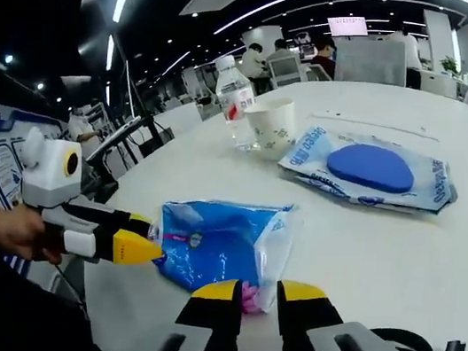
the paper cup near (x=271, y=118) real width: 58 millimeters
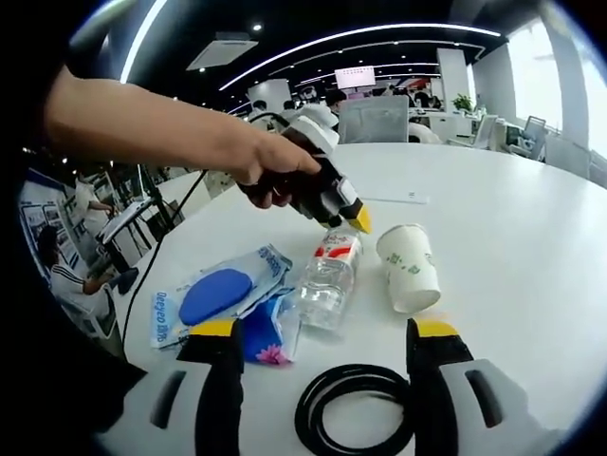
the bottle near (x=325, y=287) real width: 58 millimeters
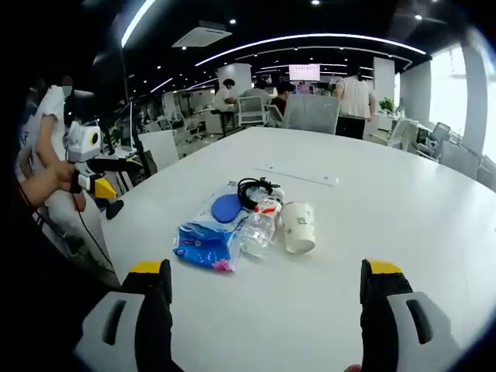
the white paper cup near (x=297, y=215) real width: 56 millimeters
